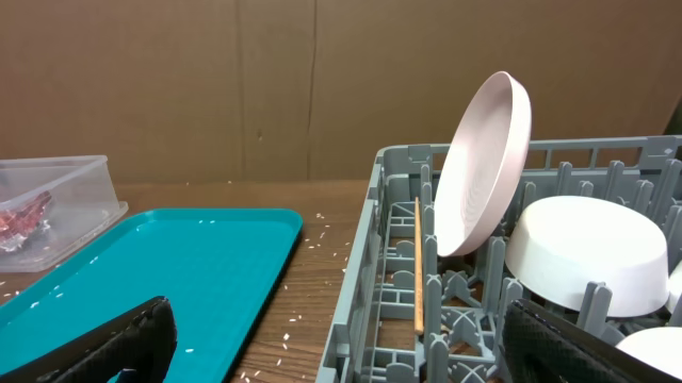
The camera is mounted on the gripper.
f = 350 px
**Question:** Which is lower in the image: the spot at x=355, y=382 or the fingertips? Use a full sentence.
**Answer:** In the image, the spot at x=355, y=382 appears lower than the fingertips.

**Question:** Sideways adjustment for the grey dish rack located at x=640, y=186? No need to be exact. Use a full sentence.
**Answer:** With respect to the gripper tips, the lateral displacement of the grey dish rack located at x=640, y=186 is 33 centimetres to the right.

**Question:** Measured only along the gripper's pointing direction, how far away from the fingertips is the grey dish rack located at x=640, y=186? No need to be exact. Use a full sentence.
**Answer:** The forward distance from the fingertips along the gripper's pointing direction to the grey dish rack located at x=640, y=186 is 27 centimetres.

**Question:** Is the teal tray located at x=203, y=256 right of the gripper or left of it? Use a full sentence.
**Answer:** Relative to the end effector, the teal tray located at x=203, y=256 falls on the left.

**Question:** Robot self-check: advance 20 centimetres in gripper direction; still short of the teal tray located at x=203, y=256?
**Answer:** yes

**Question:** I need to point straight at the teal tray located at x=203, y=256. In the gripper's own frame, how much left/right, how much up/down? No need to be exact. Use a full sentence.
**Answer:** To line the gripper up with the teal tray located at x=203, y=256 in its own frame, it should move 18 centimetres to the left and 20 centimetres down.

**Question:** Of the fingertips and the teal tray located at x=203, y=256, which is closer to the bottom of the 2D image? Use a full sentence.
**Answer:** The fingertips are nearer the bottom of the 2D image than the teal tray located at x=203, y=256.

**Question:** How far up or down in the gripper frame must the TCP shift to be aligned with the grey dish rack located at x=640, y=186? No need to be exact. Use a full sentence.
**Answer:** In the gripper's own frame, the vertical correction needed to align with the grey dish rack located at x=640, y=186 is 8 centimetres down.

